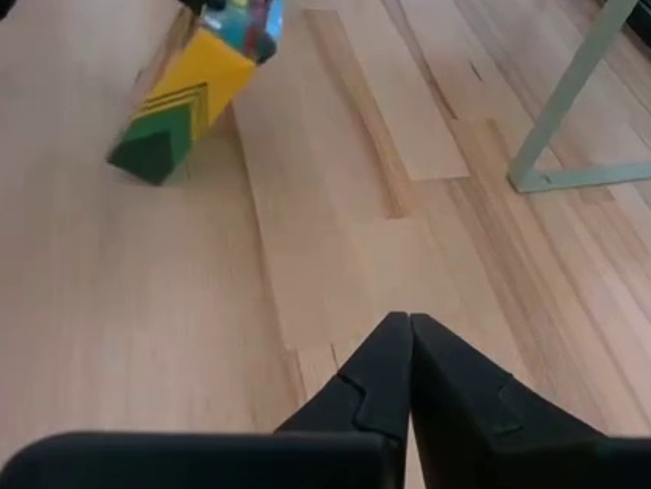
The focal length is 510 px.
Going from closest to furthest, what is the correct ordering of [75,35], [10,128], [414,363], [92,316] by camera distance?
1. [414,363]
2. [92,316]
3. [10,128]
4. [75,35]

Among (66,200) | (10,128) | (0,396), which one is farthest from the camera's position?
(10,128)

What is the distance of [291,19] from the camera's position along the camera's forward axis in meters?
0.377

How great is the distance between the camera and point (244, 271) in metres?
0.248

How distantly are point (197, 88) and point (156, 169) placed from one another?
57 mm

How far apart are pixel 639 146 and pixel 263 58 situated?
0.296 meters

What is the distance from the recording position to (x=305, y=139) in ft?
1.006

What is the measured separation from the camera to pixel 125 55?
326 millimetres

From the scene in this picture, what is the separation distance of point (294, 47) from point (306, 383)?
0.241 m

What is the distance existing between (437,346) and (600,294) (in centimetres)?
23.0

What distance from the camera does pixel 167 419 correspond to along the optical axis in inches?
8.05

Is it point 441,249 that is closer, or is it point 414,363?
point 414,363

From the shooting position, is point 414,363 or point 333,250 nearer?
point 414,363

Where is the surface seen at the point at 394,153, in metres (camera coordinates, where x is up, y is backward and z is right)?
(0.056, -0.311, 0.043)

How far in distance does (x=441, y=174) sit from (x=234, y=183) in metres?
0.123

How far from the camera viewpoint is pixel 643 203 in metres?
0.320

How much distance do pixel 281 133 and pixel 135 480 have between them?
11.15 inches

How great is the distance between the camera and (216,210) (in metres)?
0.267

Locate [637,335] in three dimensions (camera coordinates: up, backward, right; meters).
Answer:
(-0.049, -0.258, 0.169)

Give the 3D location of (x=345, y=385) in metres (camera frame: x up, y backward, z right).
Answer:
(-0.020, -0.070, 0.003)

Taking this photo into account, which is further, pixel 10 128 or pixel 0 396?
pixel 10 128

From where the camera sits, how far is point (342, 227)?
272mm

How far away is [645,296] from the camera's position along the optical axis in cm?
27.5
